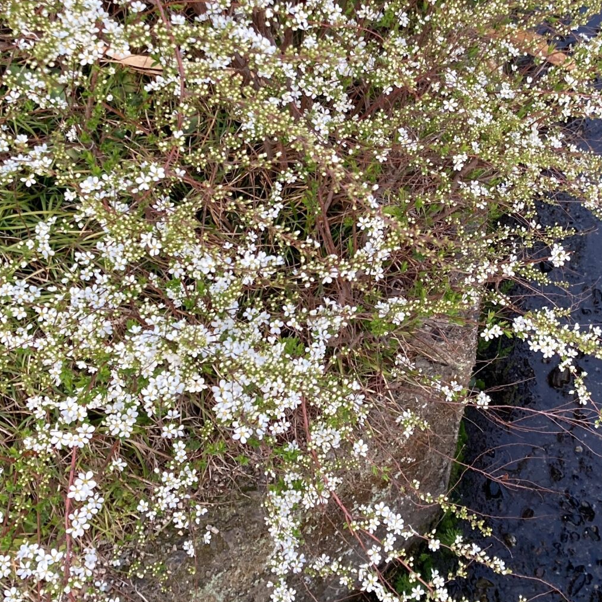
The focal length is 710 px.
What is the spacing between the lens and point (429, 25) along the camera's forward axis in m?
2.69

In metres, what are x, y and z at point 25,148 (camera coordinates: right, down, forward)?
(-0.90, -0.52, 2.48)

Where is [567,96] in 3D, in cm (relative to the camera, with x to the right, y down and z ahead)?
(107, -82, 265)

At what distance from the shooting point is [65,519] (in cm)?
253

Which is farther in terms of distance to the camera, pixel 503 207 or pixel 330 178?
pixel 503 207

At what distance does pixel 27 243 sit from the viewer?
2590 millimetres

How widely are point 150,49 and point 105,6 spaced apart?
935 mm

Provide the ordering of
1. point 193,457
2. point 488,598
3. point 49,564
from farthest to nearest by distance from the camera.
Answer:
point 488,598 → point 193,457 → point 49,564

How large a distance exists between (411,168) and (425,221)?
28 centimetres

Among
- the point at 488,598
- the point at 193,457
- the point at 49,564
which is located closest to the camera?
the point at 49,564

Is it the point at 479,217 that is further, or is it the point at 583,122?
the point at 583,122

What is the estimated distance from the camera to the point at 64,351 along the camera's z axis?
2446mm

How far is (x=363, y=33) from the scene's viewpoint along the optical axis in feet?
8.88

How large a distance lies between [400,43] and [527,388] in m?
2.45

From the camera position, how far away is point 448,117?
8.49ft

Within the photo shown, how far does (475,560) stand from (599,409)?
41.1 inches

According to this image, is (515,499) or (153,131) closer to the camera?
(153,131)

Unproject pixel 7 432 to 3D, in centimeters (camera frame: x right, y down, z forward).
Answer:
(-103, 45, 283)

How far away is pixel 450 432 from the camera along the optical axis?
3445 millimetres

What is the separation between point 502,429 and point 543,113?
1.98 m

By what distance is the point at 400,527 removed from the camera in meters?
2.61

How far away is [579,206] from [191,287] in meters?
2.67

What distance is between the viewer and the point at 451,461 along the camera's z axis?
3544 mm
